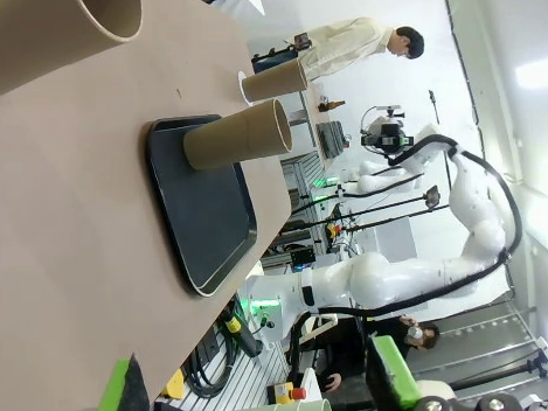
How far does the camera sit from the spot at (171, 301)?
The spot at (171, 301) lies at roughly 0.52 meters from the camera.
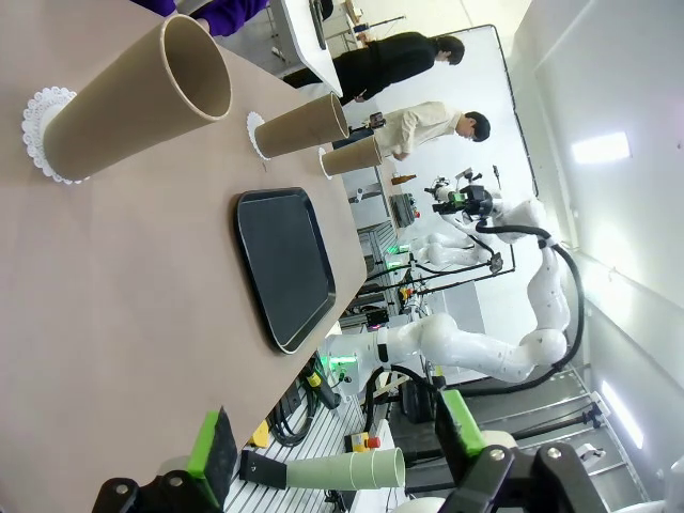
How far does the camera sit from the spot at (496, 484)?
The spot at (496, 484) lies at roughly 0.07 meters from the camera.
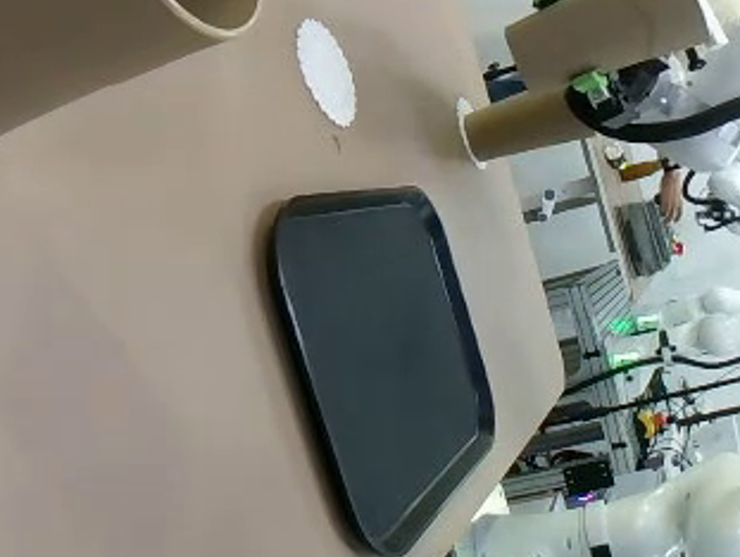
How far does the camera sit from the spot at (472, 401)?
The spot at (472, 401) lies at roughly 0.90 meters from the camera.
